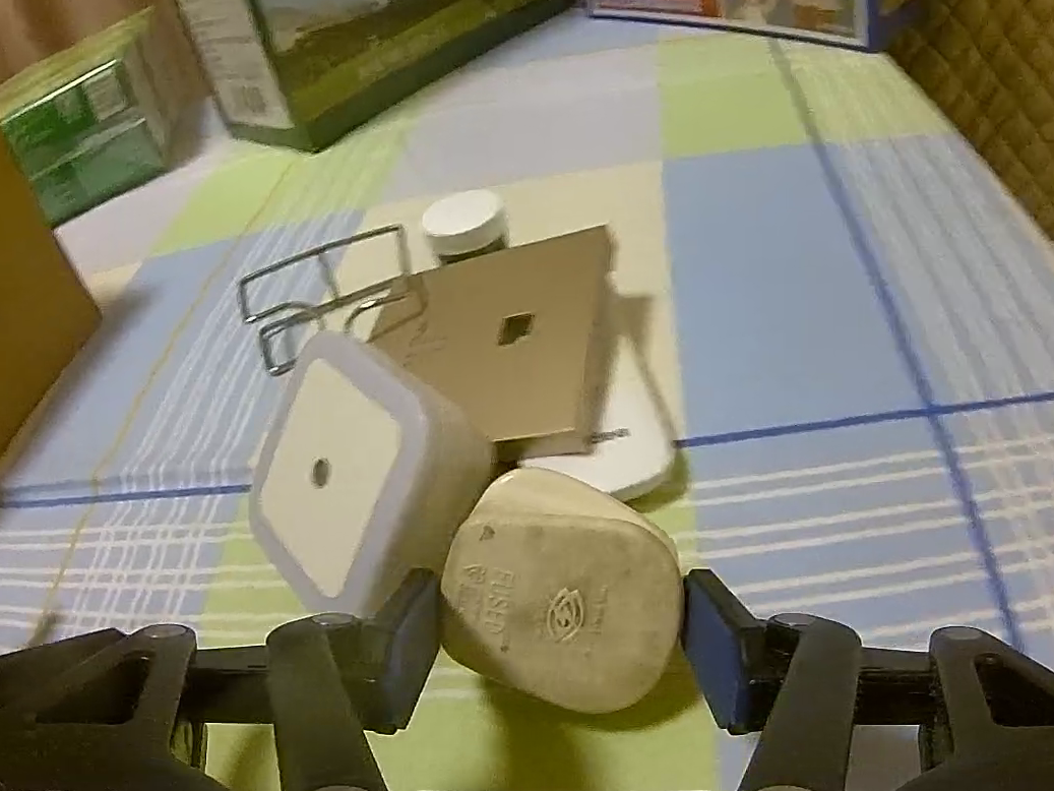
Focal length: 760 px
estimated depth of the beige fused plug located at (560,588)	134 mm
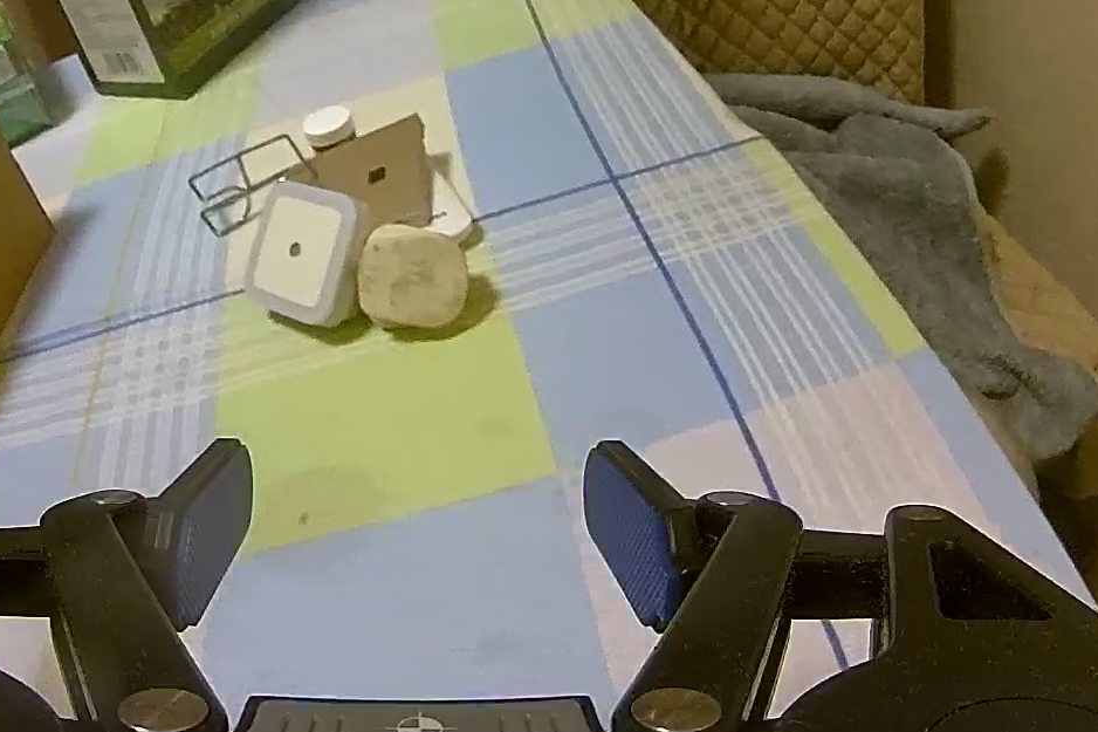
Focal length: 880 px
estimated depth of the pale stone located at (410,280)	402 mm
